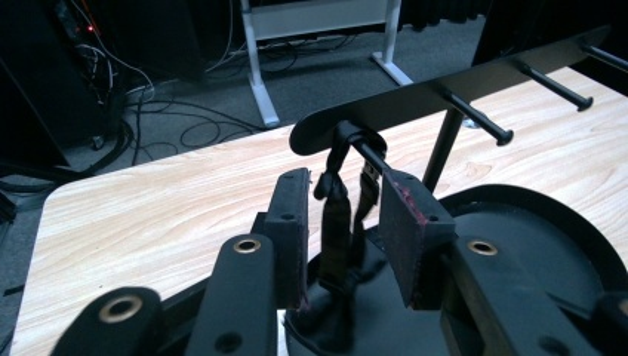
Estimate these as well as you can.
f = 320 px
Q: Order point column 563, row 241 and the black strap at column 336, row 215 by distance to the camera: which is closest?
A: The black strap at column 336, row 215.
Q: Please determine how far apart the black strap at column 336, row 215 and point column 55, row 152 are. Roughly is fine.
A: 1.36 meters.
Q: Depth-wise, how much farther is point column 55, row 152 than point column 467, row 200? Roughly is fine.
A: 0.79 meters.
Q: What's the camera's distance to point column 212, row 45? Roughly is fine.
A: 1.71 meters.
